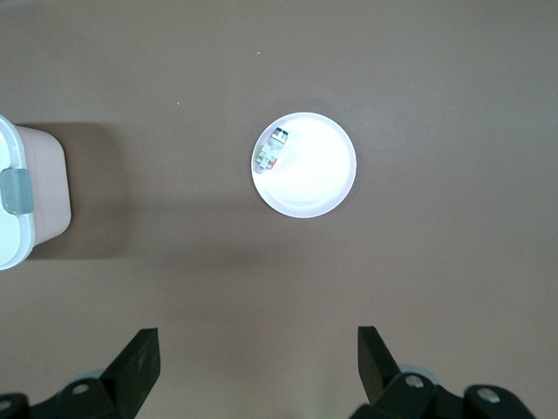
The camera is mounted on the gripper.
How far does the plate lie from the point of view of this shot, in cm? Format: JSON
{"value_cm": 61.4}
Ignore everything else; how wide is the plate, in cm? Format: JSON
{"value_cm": 18.6}
